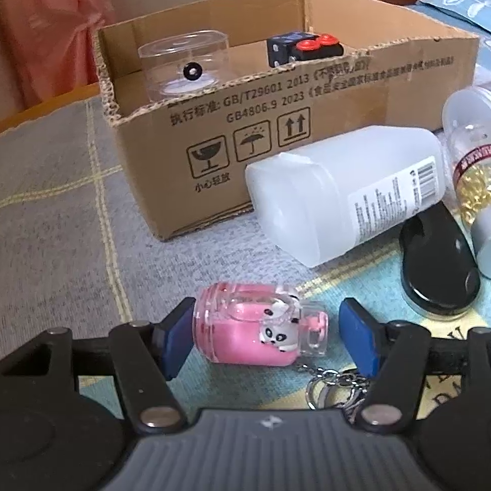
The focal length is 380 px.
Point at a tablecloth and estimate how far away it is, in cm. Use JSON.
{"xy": [38, 206], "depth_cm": 23.0}
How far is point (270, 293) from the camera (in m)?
0.136
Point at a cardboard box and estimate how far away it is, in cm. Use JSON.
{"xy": [290, 115], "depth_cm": 19.0}
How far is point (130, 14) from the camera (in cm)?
89.6
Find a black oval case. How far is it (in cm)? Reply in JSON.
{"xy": [437, 267], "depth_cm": 16.6}
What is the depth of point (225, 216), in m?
0.212
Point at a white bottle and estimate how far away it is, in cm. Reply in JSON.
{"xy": [351, 191], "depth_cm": 15.3}
